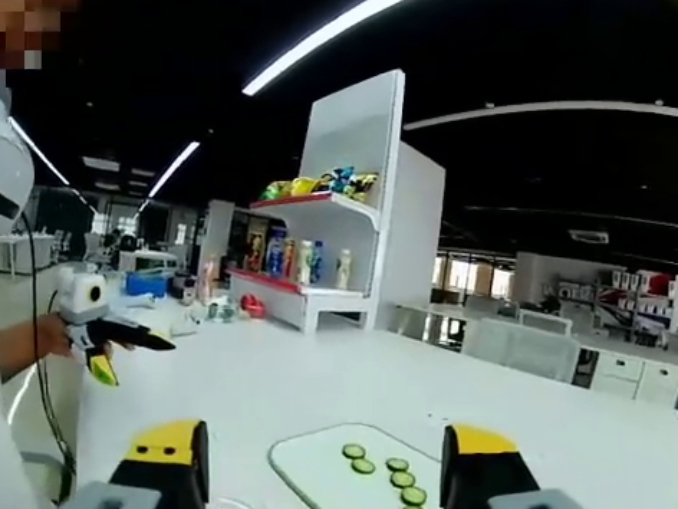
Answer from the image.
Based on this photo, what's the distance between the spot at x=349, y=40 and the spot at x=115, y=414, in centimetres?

283.6 centimetres

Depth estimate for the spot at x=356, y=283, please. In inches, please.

53.4 inches

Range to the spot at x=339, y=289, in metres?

1.317 metres

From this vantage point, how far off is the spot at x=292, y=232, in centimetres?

168.5 centimetres

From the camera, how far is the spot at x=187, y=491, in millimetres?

56 millimetres

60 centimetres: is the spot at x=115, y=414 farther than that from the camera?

no

